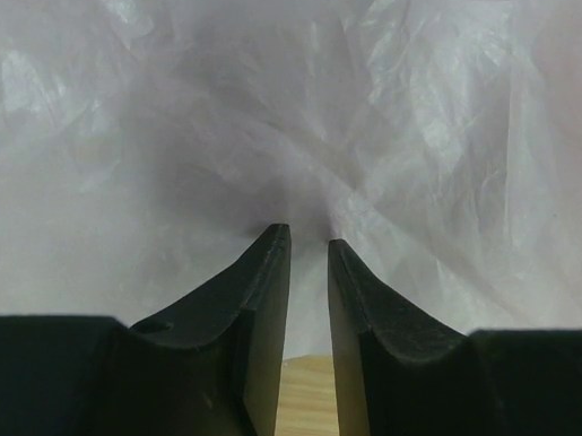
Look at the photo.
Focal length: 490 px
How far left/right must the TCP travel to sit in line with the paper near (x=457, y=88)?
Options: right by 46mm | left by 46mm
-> right by 46mm
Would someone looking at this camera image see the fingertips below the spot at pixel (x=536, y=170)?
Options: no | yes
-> yes
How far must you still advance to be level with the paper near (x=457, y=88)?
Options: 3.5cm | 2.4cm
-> 3.5cm
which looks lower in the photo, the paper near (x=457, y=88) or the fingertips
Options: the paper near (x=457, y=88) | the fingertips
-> the fingertips
